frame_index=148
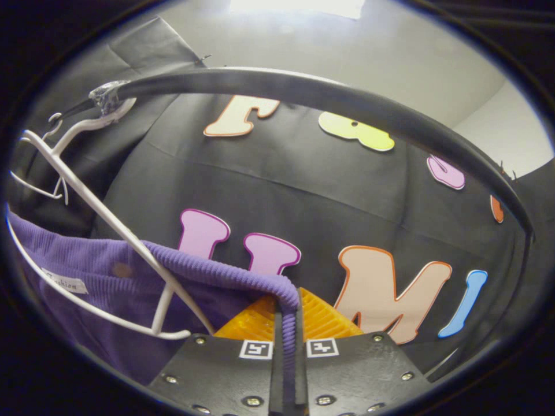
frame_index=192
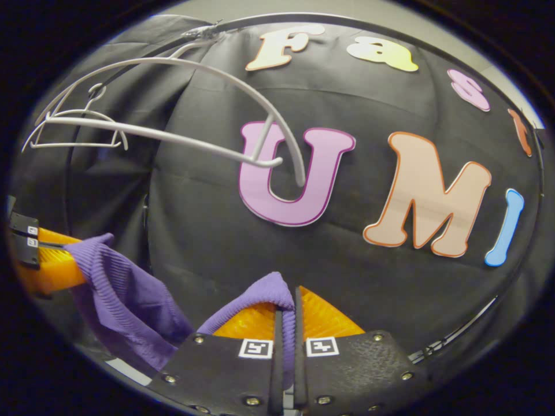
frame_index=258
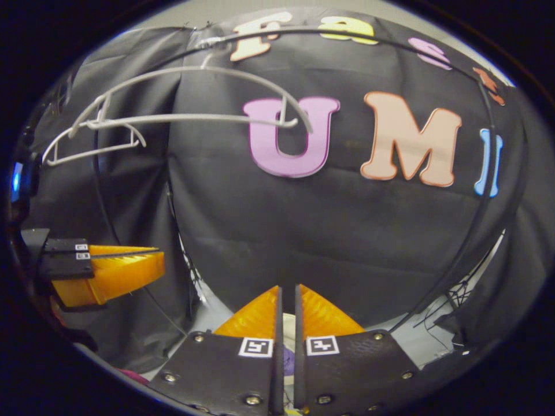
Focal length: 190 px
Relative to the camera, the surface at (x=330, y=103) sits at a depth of 43.9cm.
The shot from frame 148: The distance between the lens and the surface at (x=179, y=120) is 52.8cm.
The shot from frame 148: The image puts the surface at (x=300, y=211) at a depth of 38.9cm.
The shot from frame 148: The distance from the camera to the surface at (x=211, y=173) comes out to 44.5cm.
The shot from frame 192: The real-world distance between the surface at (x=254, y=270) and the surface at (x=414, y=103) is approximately 68.5cm.
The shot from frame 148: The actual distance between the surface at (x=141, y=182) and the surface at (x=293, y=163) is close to 45.3cm.
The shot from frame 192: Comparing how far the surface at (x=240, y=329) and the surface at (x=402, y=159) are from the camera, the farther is the surface at (x=402, y=159).
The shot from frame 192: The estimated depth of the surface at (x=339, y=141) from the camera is 39.0cm.
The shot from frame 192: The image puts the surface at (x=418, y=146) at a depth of 30.5cm.
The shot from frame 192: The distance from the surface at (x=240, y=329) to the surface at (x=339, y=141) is 43.2cm.
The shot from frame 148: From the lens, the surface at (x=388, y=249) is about 33.8cm away.
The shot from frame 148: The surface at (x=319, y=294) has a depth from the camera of 32.8cm.
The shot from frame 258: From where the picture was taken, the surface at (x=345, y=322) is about 8.1cm away.
